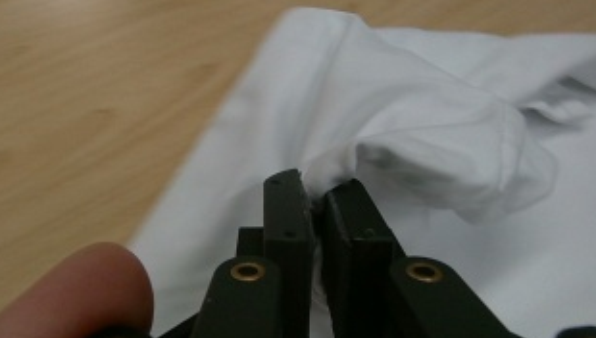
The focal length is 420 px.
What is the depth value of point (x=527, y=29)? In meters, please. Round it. 0.22 meters
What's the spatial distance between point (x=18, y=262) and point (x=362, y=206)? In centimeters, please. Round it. 12 centimeters
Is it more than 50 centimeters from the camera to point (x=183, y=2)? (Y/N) N
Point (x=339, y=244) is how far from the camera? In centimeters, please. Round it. 8 centimeters
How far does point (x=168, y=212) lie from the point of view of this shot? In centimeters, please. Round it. 14 centimeters
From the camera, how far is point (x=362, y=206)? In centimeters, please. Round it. 9 centimeters
